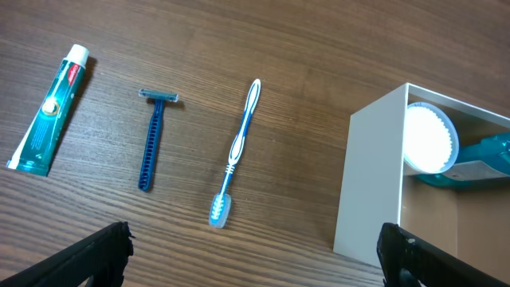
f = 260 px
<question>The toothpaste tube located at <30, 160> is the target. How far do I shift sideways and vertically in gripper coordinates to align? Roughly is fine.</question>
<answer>To center the toothpaste tube located at <30, 160> on the tool axis, the gripper moves 0.23 metres to the left and 0.06 metres down.</answer>
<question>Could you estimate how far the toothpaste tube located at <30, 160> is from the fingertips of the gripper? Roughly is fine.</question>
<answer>Around 0.28 metres, I'd say.</answer>
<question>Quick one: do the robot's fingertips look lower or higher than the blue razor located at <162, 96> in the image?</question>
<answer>The robot's fingertips are lower in the image.</answer>
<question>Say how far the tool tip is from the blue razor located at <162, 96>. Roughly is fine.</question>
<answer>The blue razor located at <162, 96> is 0.24 metres away.</answer>
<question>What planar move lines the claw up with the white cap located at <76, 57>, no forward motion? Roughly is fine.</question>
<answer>Correction is 0.19 metres to the left and 0.03 metres up.</answer>
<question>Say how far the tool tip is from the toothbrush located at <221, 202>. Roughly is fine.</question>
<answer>Approximately 0.19 metres.</answer>
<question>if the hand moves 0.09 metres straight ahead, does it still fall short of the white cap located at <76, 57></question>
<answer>Yes</answer>
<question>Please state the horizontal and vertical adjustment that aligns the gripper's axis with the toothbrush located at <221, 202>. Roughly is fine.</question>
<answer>The alignment correction needed for the toothbrush located at <221, 202> in the gripper's own frame is 0.04 metres to the left and 0.10 metres down.</answer>
